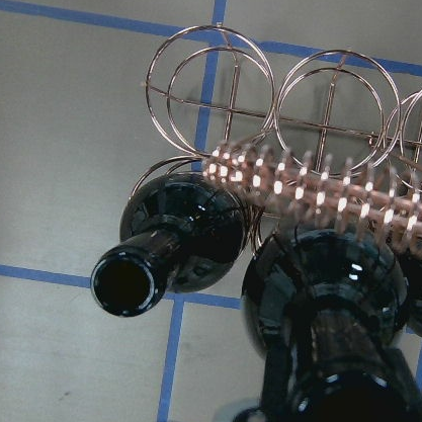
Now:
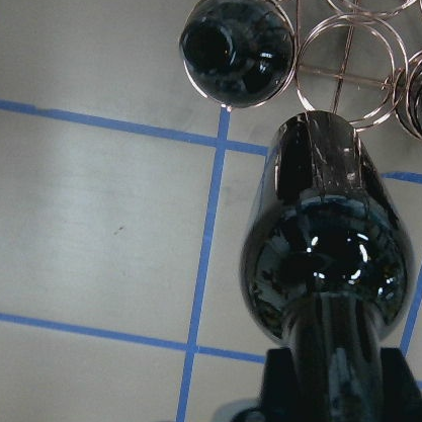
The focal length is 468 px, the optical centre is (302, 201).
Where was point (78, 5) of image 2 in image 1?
[27, 156]
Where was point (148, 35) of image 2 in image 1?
[101, 186]
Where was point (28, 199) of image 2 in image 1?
out of view
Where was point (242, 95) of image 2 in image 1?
[186, 286]
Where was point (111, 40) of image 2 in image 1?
[62, 191]
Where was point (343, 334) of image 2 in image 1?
moved
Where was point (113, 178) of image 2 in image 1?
[59, 338]
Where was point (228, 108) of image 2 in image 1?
hidden
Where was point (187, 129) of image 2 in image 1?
hidden
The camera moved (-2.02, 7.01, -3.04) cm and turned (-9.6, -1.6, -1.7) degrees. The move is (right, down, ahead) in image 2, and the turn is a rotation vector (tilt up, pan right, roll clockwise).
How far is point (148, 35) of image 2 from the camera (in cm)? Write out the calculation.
In image 1: (101, 186)
Lens distortion: small
Without the rotation = (101, 186) rotated by (9.6, 1.6, 1.7) degrees = (114, 101)
Disparity in y = 101 - 35 = 66 px
Pixels from centre = 101 - 201 = -100 px
Depth = (focal length * move down - pixels from centre * move ahead) / disparity = (468 * 7.01 - (-100) * (-3.04)) / 66 = (3280.68 - 304) / 66 = 2976.68 / 66 = 45.1 cm
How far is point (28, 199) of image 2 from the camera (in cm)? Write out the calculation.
In image 1: out of view, so can't triangulate
Depth: about 49.2 cm
